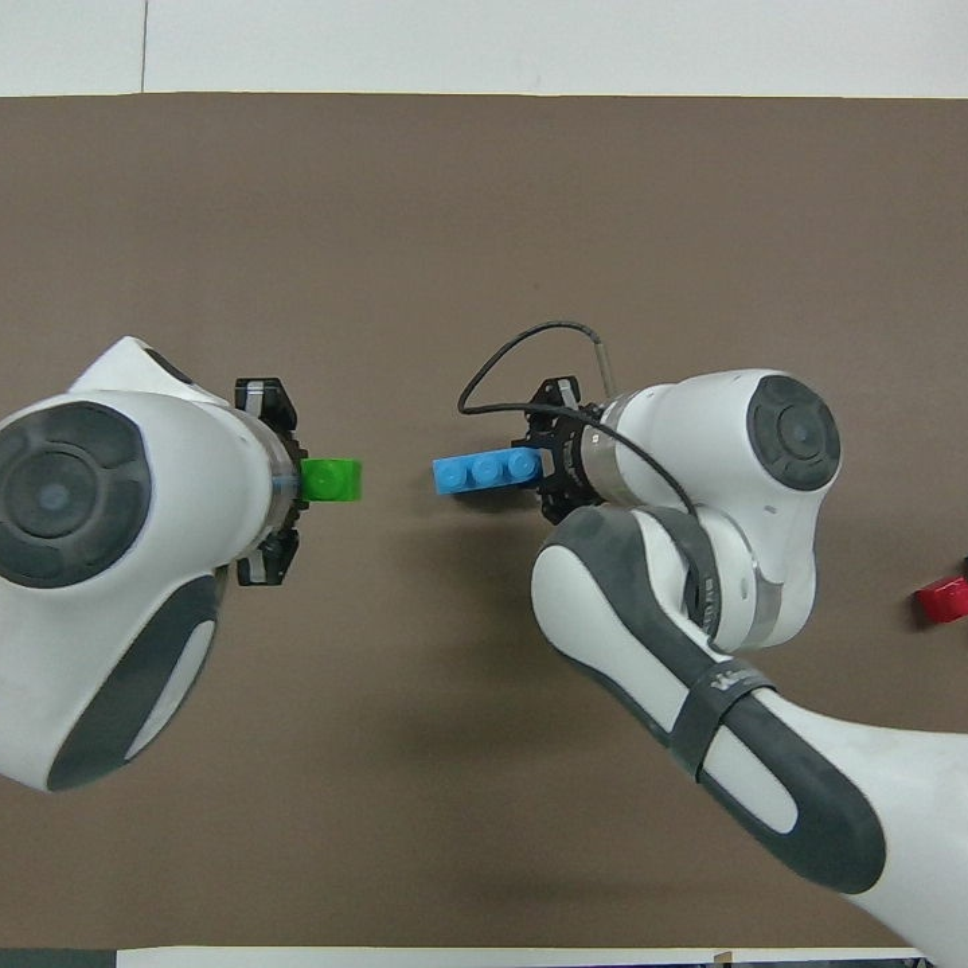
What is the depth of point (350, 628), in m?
0.84
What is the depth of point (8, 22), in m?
0.92
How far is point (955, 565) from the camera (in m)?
0.85
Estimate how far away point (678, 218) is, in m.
0.89
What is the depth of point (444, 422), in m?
0.87
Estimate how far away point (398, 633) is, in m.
0.84
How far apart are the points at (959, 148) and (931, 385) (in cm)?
23.5
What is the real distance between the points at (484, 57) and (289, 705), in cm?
65.0
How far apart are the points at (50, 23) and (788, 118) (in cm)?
73.6
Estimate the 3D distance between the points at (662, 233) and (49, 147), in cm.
59.9
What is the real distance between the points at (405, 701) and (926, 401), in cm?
56.3
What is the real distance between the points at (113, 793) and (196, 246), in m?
0.51
